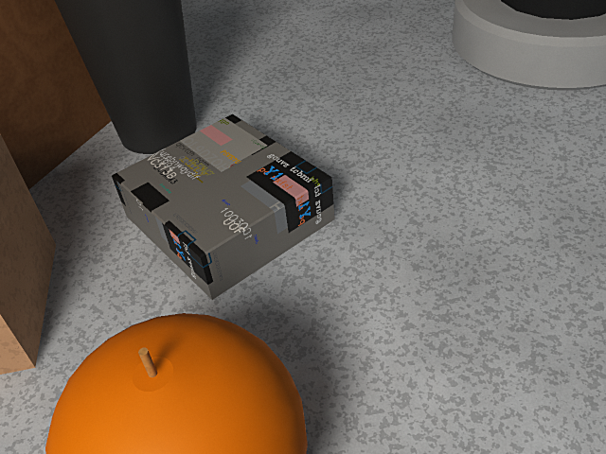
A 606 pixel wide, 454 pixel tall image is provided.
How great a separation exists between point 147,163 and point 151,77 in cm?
5.2

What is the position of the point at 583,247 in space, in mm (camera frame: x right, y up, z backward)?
(130, -9, -285)

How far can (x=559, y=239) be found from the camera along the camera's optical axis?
290 mm

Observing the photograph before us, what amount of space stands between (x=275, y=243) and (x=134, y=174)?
80mm

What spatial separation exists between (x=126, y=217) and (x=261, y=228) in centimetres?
9.1

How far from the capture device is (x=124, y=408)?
6.37 inches

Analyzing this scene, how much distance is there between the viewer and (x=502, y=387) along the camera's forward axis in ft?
0.77

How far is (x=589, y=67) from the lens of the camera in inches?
14.46

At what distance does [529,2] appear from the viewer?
1.250ft

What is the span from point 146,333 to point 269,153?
0.489 ft

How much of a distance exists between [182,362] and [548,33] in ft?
1.00

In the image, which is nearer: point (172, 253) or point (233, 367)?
point (233, 367)

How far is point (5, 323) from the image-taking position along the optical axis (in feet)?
0.79

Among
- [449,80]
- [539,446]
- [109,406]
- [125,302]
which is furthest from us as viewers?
[449,80]

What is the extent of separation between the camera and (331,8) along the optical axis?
1.639ft

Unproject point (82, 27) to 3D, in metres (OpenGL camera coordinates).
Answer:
(-0.111, 0.100, -0.311)

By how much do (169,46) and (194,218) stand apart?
0.11 meters

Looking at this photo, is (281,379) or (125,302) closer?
(281,379)

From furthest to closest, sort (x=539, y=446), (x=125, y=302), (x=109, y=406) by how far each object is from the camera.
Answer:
(x=125, y=302) → (x=539, y=446) → (x=109, y=406)

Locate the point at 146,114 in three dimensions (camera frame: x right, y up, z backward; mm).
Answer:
(-89, 63, -348)

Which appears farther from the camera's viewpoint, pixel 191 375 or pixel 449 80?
pixel 449 80

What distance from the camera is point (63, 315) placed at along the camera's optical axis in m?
0.28

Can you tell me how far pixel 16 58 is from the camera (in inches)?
12.79
